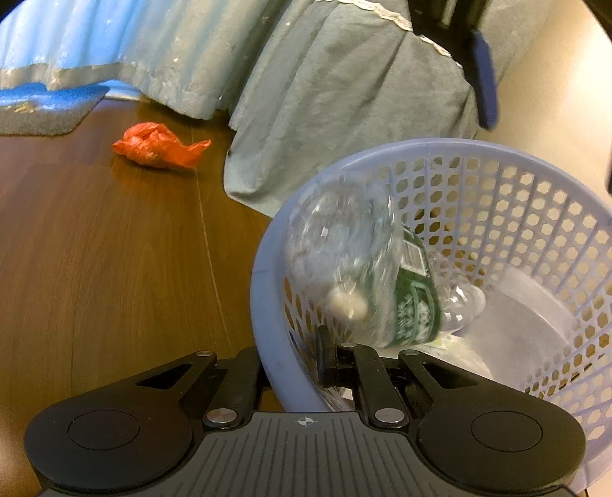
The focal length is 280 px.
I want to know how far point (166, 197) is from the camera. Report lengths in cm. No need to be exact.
38

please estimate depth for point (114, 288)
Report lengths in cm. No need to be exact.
24

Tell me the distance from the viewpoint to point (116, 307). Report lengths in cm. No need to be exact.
23

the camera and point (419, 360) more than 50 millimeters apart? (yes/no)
Yes

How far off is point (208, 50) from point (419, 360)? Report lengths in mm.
652

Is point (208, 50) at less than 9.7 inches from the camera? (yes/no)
No

